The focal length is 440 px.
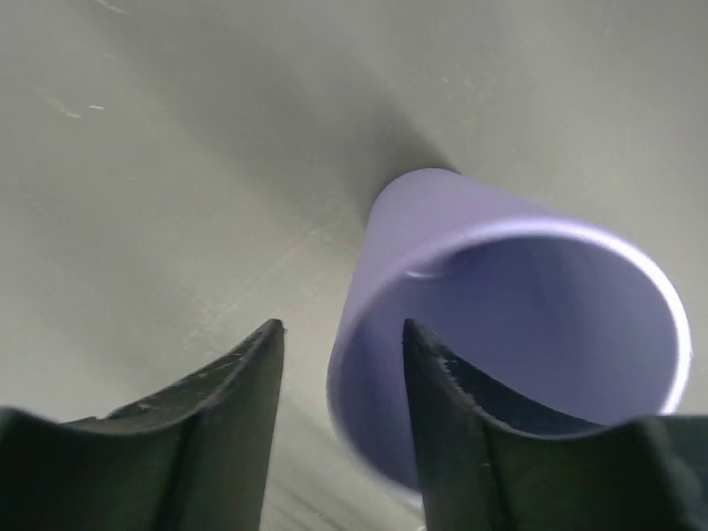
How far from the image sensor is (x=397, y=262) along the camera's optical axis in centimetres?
10.4

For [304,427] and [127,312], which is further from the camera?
[304,427]

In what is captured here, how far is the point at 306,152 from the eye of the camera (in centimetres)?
20.5

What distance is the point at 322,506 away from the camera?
29.9 centimetres

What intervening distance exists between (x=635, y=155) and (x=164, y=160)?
0.228 metres

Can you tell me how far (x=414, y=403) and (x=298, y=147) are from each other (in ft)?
0.436

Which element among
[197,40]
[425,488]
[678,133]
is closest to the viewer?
[425,488]

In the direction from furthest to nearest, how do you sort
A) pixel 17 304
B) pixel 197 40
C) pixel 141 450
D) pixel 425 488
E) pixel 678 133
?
pixel 17 304, pixel 678 133, pixel 197 40, pixel 425 488, pixel 141 450

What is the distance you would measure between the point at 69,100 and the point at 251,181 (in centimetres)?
8.7

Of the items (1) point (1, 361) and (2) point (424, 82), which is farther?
(1) point (1, 361)

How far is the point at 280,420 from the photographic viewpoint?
268 millimetres

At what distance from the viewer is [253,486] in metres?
0.102

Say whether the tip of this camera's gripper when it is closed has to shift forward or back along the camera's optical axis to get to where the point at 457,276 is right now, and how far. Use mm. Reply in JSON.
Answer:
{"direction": "forward", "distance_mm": 68}

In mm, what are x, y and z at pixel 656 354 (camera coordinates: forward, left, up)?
(113, -80, -23)

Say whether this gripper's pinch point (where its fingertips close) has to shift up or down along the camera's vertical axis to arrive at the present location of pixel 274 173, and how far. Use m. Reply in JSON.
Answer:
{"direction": "up", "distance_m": 0.066}

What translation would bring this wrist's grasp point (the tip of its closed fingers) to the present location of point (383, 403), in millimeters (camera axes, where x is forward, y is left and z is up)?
(-16, -13, -21)

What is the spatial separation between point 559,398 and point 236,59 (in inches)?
7.22

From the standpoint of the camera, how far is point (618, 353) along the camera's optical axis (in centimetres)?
12.4

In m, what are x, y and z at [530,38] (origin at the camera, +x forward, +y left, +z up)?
(0.189, -0.078, 0.102)

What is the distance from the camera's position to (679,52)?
193 mm

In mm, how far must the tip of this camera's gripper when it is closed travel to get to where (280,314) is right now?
97

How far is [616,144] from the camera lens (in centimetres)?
20.8

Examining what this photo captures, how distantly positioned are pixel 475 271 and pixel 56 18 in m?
0.214

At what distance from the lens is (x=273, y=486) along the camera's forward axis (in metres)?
0.290

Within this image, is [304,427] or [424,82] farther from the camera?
[304,427]

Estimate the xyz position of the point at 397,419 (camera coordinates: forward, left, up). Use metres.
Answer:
(0.133, -0.013, -0.046)

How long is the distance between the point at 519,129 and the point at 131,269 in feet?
0.680
